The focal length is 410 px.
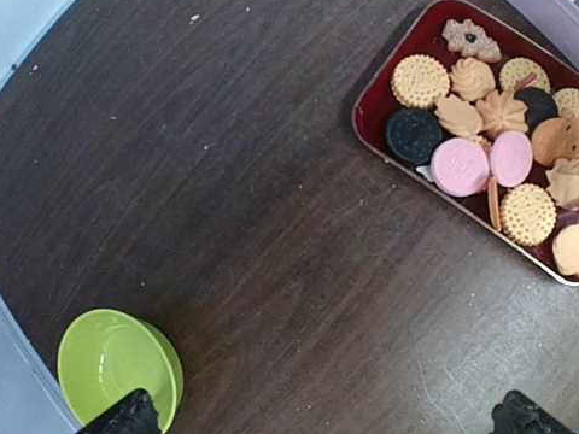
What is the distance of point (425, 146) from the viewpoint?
0.29 metres

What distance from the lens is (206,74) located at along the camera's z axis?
0.35 m

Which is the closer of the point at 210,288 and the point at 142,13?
the point at 210,288

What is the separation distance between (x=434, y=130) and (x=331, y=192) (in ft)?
0.31

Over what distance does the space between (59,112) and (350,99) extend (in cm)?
30.6

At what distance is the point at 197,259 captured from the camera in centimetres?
33.1

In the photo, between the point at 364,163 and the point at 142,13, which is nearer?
the point at 364,163

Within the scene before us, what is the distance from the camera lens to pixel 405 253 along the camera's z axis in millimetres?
302

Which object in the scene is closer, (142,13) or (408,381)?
(408,381)

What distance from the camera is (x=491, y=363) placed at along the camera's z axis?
0.911 feet

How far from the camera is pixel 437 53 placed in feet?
1.03

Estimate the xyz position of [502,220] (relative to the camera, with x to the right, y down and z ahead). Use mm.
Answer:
(162, 3, 280)

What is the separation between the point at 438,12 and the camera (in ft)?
1.01

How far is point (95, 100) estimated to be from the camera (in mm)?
375

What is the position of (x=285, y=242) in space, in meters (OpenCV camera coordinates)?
(-0.003, 0.020, 0.320)

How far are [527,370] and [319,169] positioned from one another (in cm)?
23.8

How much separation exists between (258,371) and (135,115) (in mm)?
257

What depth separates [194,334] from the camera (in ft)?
1.06

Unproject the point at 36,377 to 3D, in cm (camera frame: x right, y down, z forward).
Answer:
(-27.2, 17.0, 35.4)

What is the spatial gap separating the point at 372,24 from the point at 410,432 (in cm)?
35.0

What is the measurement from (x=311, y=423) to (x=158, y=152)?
26.6 cm
